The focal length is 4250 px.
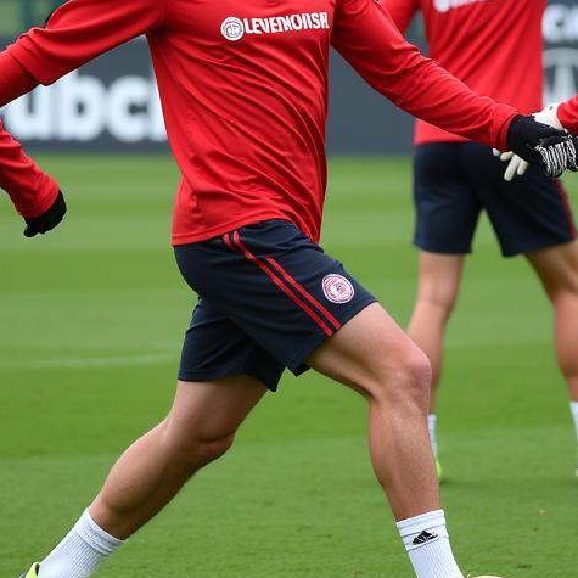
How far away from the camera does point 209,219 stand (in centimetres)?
1084

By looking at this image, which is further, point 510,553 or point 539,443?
point 539,443

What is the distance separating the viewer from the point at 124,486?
11.3 m

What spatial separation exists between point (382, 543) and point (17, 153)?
388cm

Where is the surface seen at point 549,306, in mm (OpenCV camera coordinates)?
(1602, 105, 26186)

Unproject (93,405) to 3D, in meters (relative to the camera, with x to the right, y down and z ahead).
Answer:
(-0.88, 0.52, 19.04)

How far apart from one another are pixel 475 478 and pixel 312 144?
5105 millimetres

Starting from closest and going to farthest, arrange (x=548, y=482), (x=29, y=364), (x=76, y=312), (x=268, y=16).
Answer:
(x=268, y=16) < (x=548, y=482) < (x=29, y=364) < (x=76, y=312)

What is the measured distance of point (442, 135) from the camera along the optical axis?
16.6 metres

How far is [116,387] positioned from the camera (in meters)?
20.0

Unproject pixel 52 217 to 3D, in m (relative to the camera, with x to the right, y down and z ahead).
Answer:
(-0.57, -0.17, 10.32)

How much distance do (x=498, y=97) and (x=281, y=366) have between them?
5.68 m

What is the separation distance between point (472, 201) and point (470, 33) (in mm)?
664

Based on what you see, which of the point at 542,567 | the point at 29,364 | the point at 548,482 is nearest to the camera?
the point at 542,567

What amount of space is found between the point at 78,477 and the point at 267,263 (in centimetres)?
543

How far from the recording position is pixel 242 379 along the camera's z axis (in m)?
11.2

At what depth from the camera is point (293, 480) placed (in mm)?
16026

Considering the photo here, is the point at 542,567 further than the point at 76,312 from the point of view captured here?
No

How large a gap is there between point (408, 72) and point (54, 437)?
614cm

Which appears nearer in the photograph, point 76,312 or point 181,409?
point 181,409

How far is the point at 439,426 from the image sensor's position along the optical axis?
59.5 ft

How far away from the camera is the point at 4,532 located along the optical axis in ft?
46.4

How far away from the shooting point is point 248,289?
10675mm
